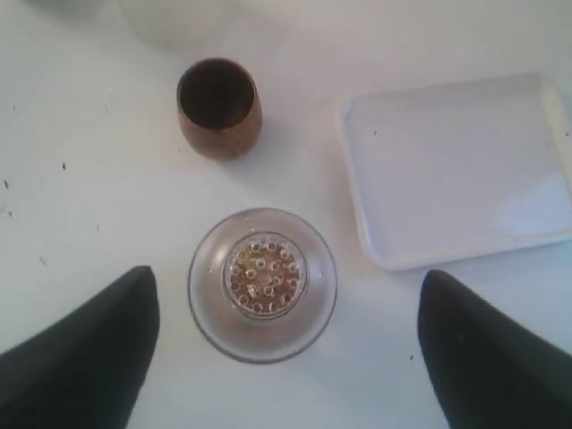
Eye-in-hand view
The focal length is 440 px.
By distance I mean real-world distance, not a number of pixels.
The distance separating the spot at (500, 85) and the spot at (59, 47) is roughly 18 inches.
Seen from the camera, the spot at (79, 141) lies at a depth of 17 inches.
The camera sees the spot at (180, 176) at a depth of 17 inches.
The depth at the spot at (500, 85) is 18 inches.
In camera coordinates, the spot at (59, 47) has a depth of 18 inches.
